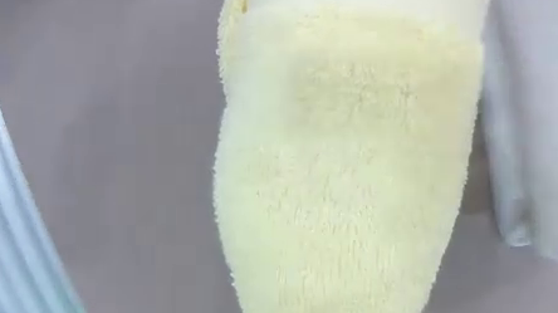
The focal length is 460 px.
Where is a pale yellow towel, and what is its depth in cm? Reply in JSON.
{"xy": [352, 21], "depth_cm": 9.5}
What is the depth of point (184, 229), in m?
0.287
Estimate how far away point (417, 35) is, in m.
0.098
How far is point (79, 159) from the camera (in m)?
0.257
